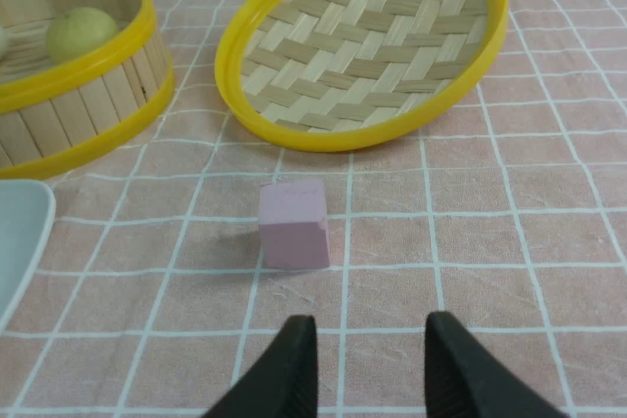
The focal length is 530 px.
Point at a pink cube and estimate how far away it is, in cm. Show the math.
Location: (292, 198)
Opposite edges: (290, 180), (295, 269)
Apparent size = √((295 - 290)² + (269 - 180)²) = 89 px
Real size ≈ 4.8 cm
Distance from the camera = focal length · real size / apparent size = 530 · 4.8 / 89 = 28.6 cm
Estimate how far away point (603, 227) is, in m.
0.299
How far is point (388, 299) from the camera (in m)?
0.273
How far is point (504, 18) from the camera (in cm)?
37.2
